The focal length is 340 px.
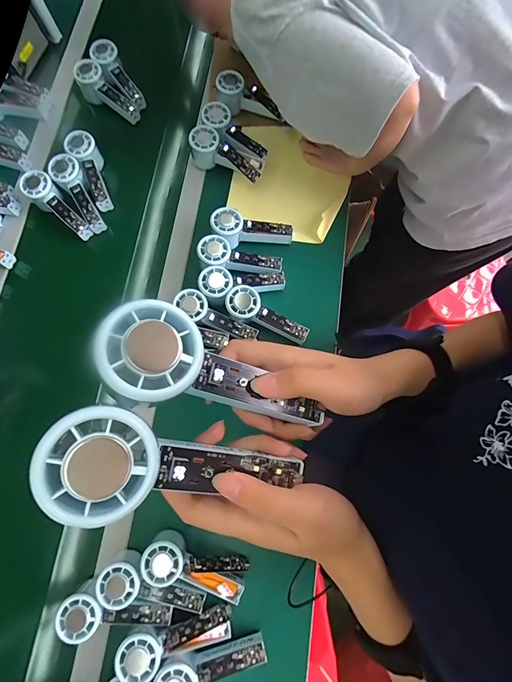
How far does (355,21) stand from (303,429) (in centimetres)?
51.3

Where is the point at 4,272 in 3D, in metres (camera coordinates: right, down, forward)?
(-0.475, -0.129, 0.638)

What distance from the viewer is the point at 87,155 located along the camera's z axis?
25.58 inches

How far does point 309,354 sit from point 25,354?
696 millimetres

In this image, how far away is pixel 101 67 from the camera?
0.70m

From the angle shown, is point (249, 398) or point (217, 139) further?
point (217, 139)

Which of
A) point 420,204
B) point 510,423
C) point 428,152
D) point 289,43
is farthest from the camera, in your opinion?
point 420,204

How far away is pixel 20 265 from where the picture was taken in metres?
0.67

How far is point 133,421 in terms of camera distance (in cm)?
17.9

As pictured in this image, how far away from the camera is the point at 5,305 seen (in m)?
0.67

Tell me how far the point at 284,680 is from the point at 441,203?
793 millimetres

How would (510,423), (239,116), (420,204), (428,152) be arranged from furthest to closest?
(239,116)
(420,204)
(428,152)
(510,423)

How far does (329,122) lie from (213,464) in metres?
0.52

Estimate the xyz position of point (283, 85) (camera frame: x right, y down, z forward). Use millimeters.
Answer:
(41, -373, 494)

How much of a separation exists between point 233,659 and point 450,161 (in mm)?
784

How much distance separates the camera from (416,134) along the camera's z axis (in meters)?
0.51

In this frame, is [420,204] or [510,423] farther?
[420,204]

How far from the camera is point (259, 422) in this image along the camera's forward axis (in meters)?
0.24

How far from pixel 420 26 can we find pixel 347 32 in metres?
0.09

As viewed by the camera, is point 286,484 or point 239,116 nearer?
point 286,484

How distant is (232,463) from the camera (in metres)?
0.21

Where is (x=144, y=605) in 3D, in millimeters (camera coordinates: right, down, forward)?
(-158, 374, 477)

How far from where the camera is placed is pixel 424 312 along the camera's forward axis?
93.8 cm
